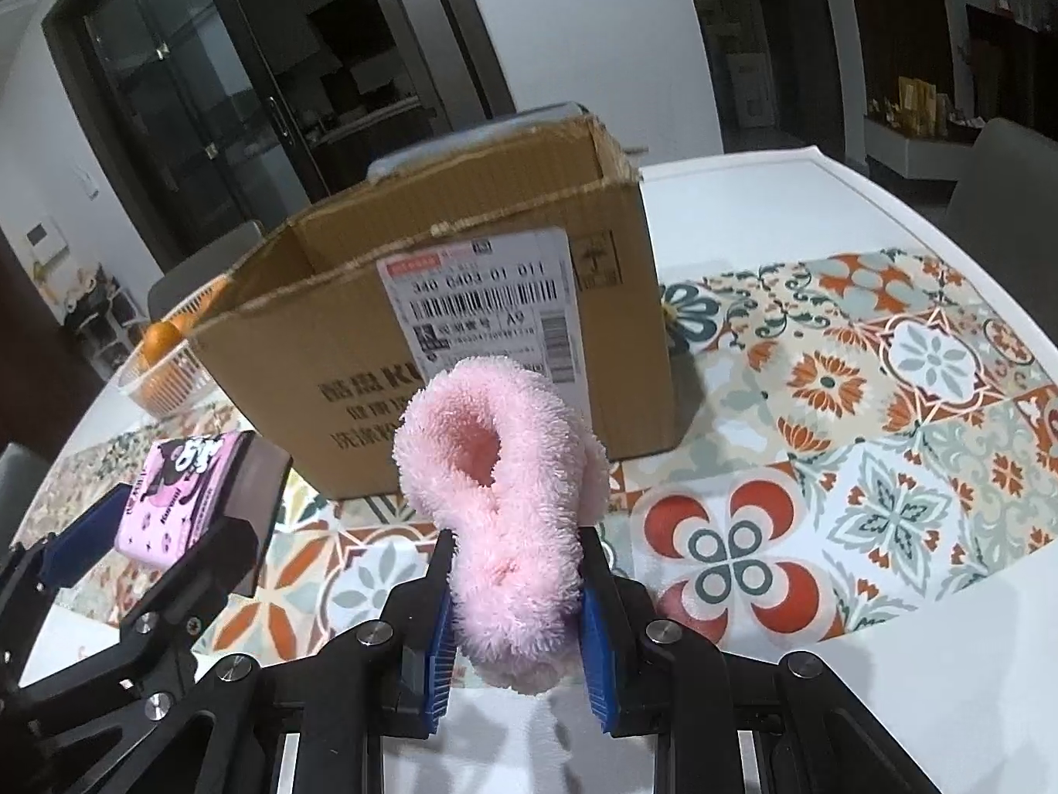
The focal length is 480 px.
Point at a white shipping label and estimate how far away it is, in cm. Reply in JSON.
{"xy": [498, 294], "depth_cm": 18.2}
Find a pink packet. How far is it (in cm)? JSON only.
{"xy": [175, 492], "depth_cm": 12.9}
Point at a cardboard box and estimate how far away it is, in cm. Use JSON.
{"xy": [304, 342], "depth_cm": 20.3}
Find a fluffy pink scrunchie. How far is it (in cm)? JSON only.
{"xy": [501, 465], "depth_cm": 11.1}
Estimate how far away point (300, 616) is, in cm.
24.8
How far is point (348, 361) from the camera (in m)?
0.210
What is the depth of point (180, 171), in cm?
136.1
